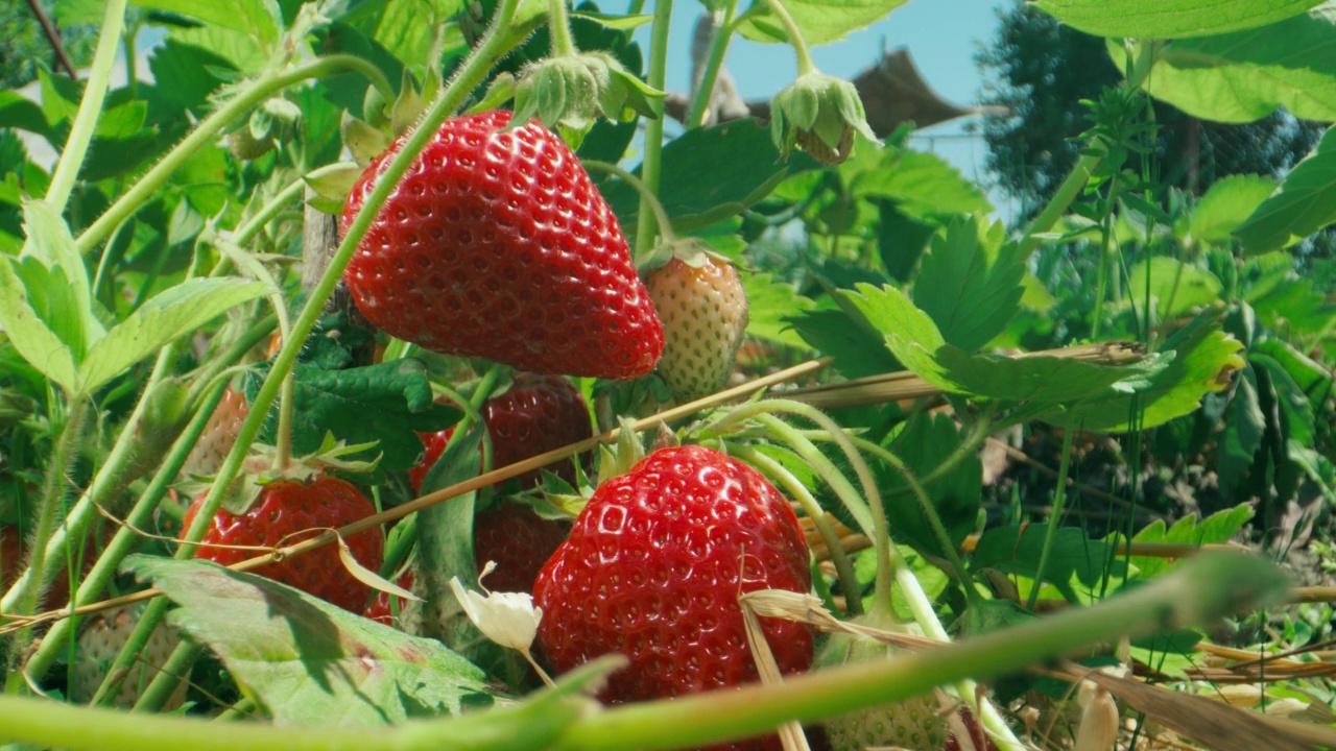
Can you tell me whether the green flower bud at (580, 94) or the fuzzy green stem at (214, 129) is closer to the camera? the green flower bud
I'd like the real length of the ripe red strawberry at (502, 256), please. 4.7 cm
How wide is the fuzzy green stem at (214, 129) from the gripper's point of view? 0.3 cm
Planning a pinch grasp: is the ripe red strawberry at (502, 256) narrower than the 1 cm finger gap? no
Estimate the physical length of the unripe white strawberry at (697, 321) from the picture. 2.3 cm
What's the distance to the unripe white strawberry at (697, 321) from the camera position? 24.7 cm
